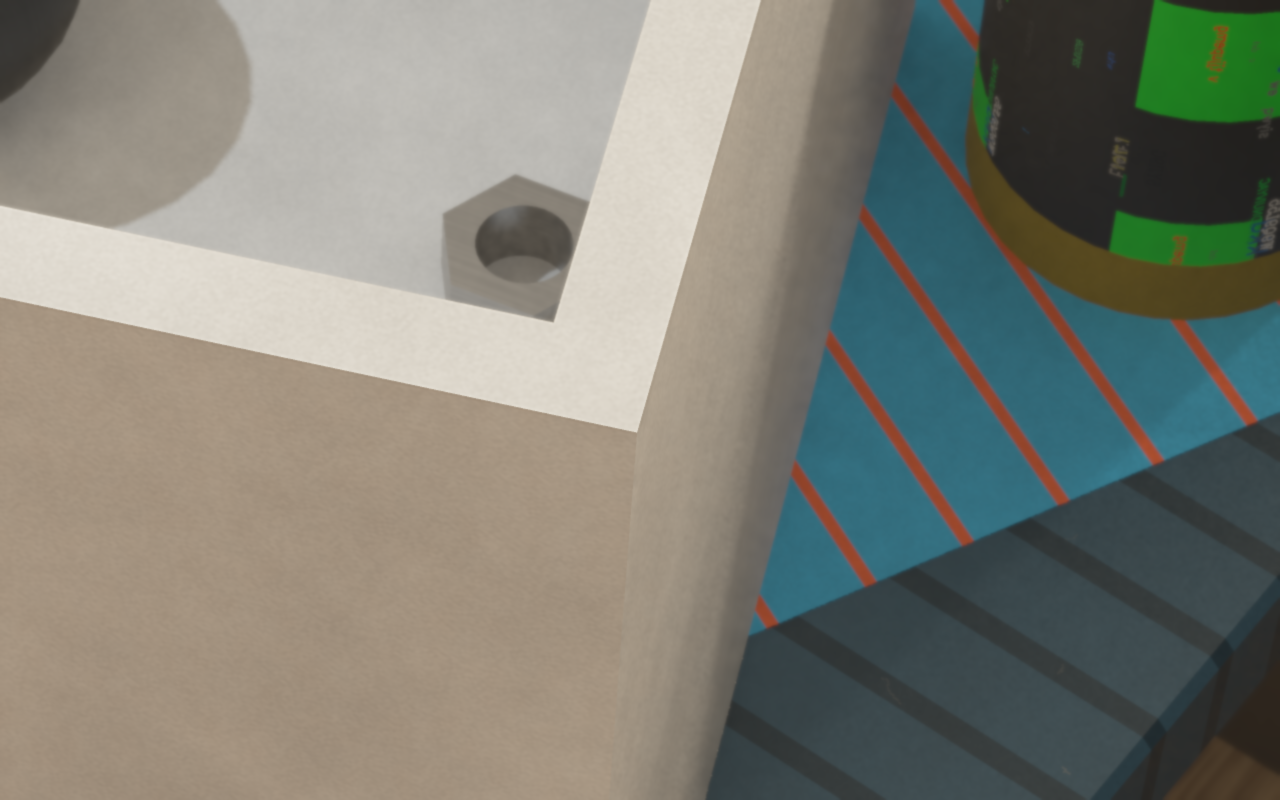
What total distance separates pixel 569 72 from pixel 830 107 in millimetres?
132

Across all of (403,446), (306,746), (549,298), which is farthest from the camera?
(549,298)

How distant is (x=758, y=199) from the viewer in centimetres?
77.5

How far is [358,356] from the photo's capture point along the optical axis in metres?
0.683

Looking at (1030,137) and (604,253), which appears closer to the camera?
(604,253)

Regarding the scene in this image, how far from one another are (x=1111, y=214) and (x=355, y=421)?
0.286m

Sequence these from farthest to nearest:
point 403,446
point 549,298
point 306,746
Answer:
point 549,298 > point 306,746 > point 403,446

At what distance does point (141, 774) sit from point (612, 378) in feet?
0.376

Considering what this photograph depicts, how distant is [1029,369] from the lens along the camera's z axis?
0.962 metres

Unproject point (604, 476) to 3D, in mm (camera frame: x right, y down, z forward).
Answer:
(-4, 9, 686)

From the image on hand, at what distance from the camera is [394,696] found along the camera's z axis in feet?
2.410

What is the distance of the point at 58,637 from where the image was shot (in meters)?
0.742

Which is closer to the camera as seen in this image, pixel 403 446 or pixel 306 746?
pixel 403 446

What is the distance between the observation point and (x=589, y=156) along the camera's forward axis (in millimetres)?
980

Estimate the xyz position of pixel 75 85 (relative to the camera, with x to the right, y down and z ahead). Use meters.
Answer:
(-0.096, -0.053, 0.985)

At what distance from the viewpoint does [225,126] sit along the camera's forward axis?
0.981m

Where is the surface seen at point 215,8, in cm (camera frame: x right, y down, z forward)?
(-7.3, -6.7, 99.6)

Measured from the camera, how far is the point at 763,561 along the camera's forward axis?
0.927 m

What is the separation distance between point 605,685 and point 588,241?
0.200 ft

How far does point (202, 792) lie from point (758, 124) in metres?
0.115

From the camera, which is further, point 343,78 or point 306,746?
point 343,78

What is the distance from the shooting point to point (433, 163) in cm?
97.8

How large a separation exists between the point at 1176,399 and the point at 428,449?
292 millimetres
